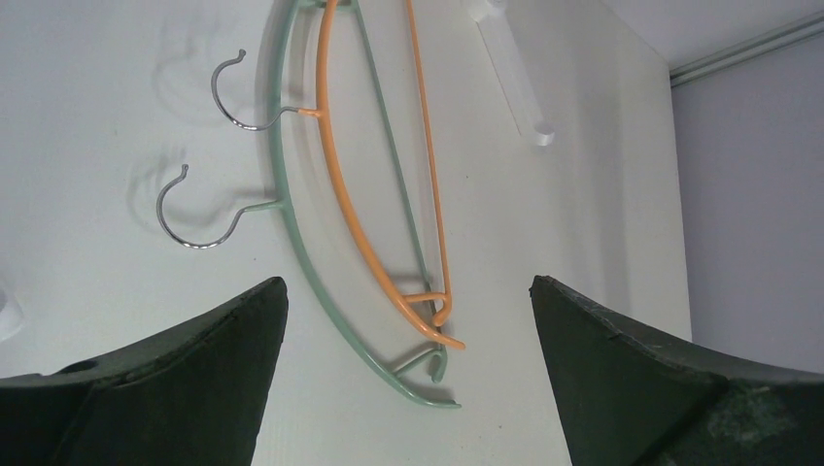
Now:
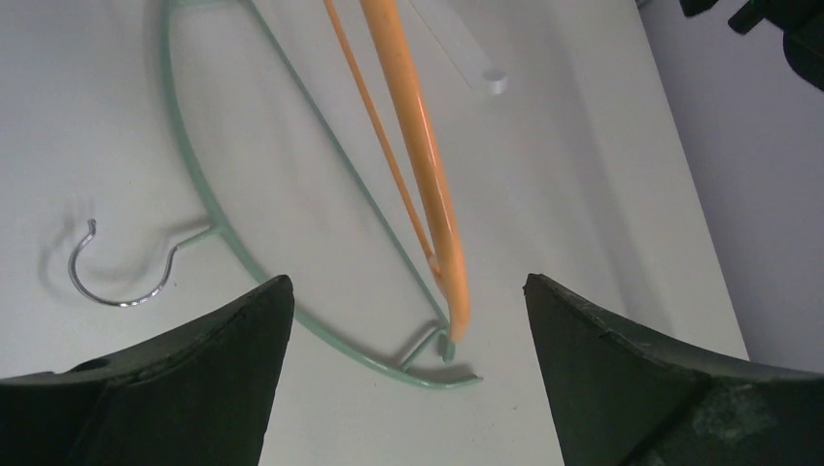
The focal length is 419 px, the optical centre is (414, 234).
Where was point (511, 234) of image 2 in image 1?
[517, 279]
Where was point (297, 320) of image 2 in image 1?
[321, 306]
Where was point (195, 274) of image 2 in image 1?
[252, 237]
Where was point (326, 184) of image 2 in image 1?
[379, 190]
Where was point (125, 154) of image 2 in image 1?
[223, 114]
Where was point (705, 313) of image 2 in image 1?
hidden
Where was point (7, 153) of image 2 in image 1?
[131, 86]
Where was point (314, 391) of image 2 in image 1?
[320, 371]
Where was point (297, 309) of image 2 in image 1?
[323, 295]
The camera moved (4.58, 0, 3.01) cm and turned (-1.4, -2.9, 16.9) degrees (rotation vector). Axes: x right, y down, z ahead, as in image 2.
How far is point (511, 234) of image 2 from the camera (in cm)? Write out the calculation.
Match in image 1: (517, 279)
Lens distortion: small
Corrected for the turn = (517, 279) rotated by (1.4, 2.9, -16.9) degrees = (547, 234)
Disparity in x = 547 - 511 = 36 px
Pixels from centre = 547 - 414 = 133 px
Depth = (focal length × move right - pixels from centre × move ahead) / disparity = (419 × 4.58 - 133 × 3.01) / 36 = (1919.02 - 400.33) / 36 = 1518.69 / 36 = 42.2 cm
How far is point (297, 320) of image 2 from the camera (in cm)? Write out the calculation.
Match in image 1: (321, 306)
Lens distortion: small
Corrected for the turn = (321, 306) rotated by (1.4, 2.9, -16.9) degrees = (366, 316)
Disparity in x = 366 - 297 = 69 px
Pixels from centre = 366 - 414 = -48 px
Depth = (focal length × move right - pixels from centre × move ahead) / disparity = (419 × 4.58 - (-48) × 3.01) / 69 = (1919.02 - (-144.48)) / 69 = 2063.5 / 69 = 29.9 cm
